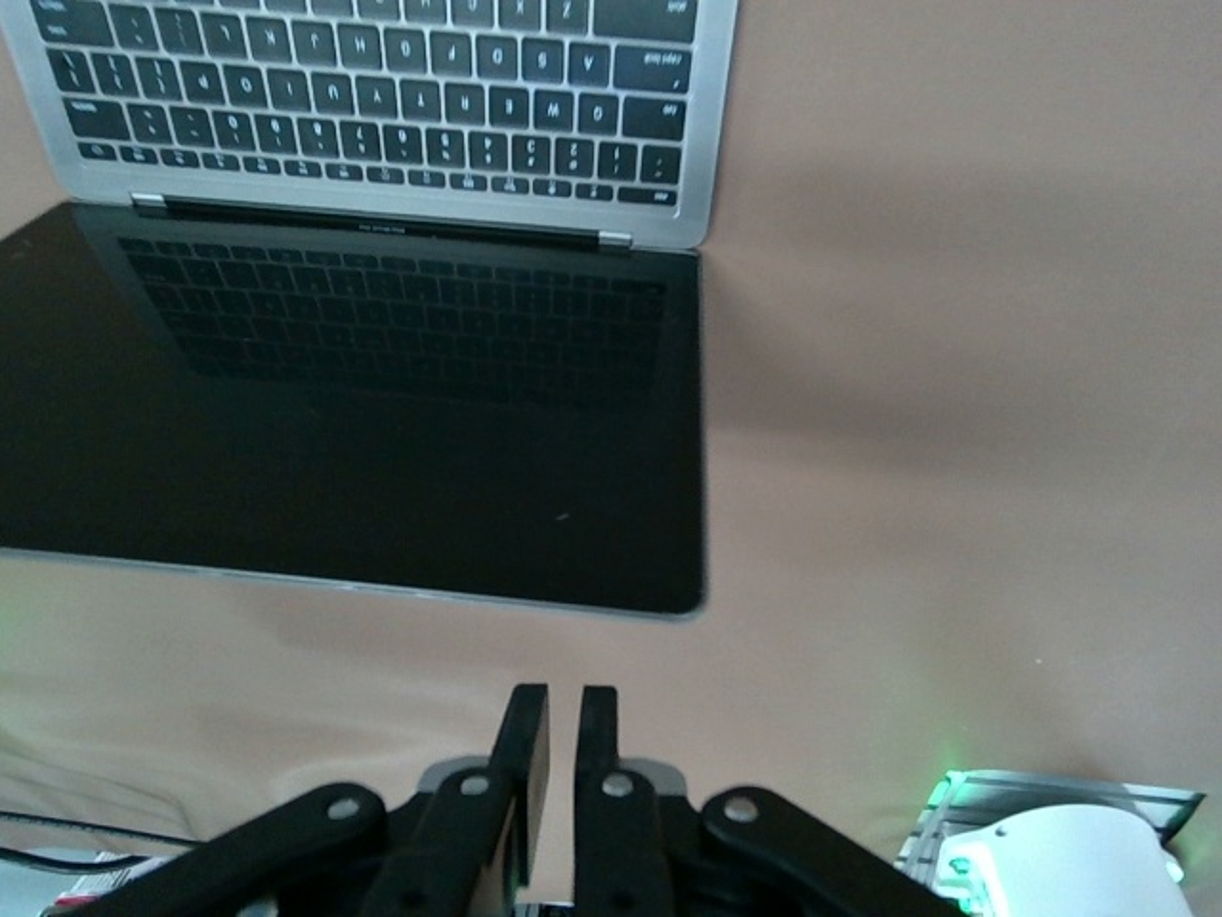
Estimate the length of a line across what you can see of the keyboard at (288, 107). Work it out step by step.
True span ≈ 27.6 cm
Opposite edges: (62, 107), (694, 107)
Apparent span = 694 - 62 = 632 px
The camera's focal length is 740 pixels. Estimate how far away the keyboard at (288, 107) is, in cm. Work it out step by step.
Distance from the camera = focal length × true span / apparent span = 740 × 27.6 / 632 = 32.3 cm
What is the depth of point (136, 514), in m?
0.202
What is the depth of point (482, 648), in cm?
51.2
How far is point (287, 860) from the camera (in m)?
0.098
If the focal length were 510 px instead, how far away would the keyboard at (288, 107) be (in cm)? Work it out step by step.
Distance from the camera = focal length × true span / apparent span = 510 × 27.6 / 632 = 22.3 cm
